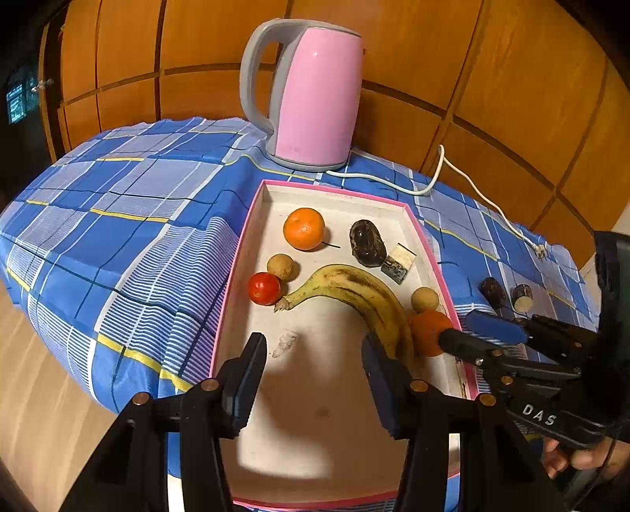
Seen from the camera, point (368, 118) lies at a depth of 17 in.
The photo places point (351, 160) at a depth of 16 in.
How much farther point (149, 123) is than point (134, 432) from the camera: 17 in.
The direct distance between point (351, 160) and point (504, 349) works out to 16 in.
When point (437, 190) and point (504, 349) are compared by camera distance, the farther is point (437, 190).
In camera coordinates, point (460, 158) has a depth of 17 in.
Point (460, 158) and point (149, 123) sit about 32 in from each other.
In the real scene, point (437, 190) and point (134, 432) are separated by 21 in, point to point.
